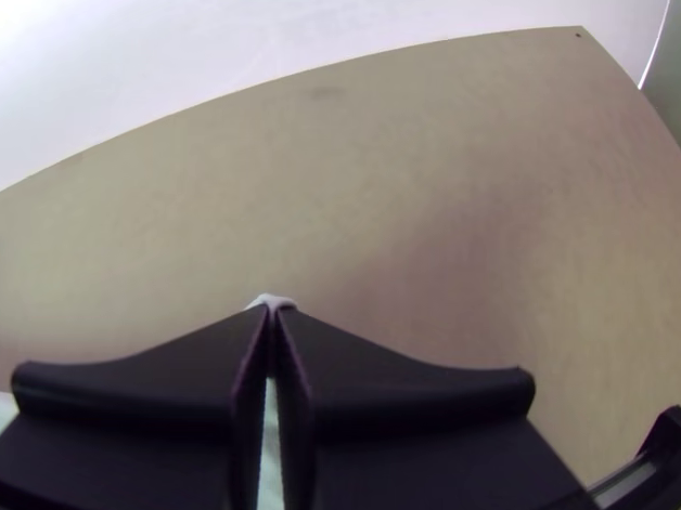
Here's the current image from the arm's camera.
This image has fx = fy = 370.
Tell me the distance from the camera to the point at (153,8). Approx. 25.0 centimeters.
Measured from the camera, is the point at (225,87) farther than the point at (398,324)? Reply YES or NO. YES.
The point at (474,454) — depth? Approx. 4.0 centimeters.
how far away is the point at (398,324) from the point at (474,454) Approx. 17.8 centimeters.
Give me the range from the camera to the point at (234,302). Approx. 24.0 centimeters.
In this picture, how far from the camera is the point at (525,288)? Approx. 21.0 centimeters.
